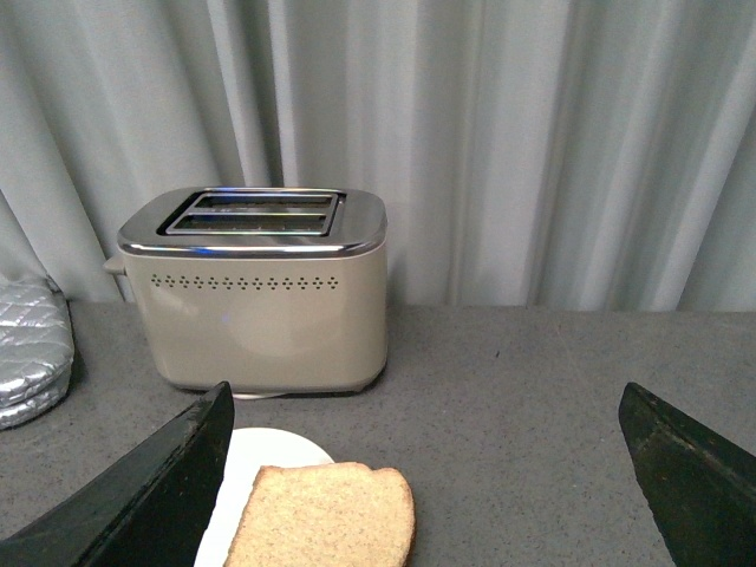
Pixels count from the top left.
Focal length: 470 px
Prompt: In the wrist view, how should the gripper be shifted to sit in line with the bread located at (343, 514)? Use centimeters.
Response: 3.5 centimeters to the left and 25.2 centimeters down.

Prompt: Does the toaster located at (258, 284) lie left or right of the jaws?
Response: Left, judging by the image.

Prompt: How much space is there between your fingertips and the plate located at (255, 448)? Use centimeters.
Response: Close to 37.5 centimeters.

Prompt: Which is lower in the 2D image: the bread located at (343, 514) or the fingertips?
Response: In the 2D image, the bread located at (343, 514) appears lower than the fingertips.

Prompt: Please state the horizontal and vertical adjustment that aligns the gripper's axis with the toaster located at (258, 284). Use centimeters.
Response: It's 11.6 centimeters to the left and 13.6 centimeters down in the gripper's frame.

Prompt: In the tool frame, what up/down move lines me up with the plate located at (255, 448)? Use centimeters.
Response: The up/down move of the end effector in its own frame that lines it up with the plate located at (255, 448) is 27.4 centimeters down.

